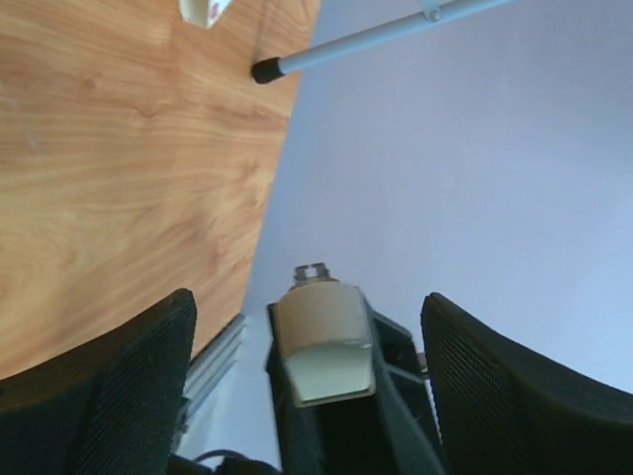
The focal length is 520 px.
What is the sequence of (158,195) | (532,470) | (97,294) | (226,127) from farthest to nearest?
(226,127)
(158,195)
(97,294)
(532,470)

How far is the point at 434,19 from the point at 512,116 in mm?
275

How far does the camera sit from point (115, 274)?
12.76 inches

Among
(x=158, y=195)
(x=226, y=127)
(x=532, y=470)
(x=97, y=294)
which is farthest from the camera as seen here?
(x=226, y=127)

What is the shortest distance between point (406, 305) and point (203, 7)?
49.5 centimetres

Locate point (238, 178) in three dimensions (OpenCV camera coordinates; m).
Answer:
(-0.077, -0.058, 0.510)

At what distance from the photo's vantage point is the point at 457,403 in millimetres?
110

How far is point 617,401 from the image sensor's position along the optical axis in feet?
0.238

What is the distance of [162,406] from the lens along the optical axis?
114 mm

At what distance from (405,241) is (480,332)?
58.0 centimetres

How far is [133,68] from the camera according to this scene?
270 mm

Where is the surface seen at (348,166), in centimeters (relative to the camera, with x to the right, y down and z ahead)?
(4.1, -9.2, 67.3)

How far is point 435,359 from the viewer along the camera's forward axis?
0.128m

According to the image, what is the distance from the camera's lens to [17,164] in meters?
0.210

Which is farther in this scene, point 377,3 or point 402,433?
point 377,3

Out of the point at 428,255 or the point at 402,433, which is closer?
the point at 402,433

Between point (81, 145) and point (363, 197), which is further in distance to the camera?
point (363, 197)

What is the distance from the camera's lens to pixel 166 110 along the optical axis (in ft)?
1.053

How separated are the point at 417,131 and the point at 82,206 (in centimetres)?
47.4

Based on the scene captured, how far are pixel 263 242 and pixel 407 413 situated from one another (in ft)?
1.681

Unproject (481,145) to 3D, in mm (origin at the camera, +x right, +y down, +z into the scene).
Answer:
(203, -113, 645)

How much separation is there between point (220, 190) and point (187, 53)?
0.164 m

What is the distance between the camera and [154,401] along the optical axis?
0.109m
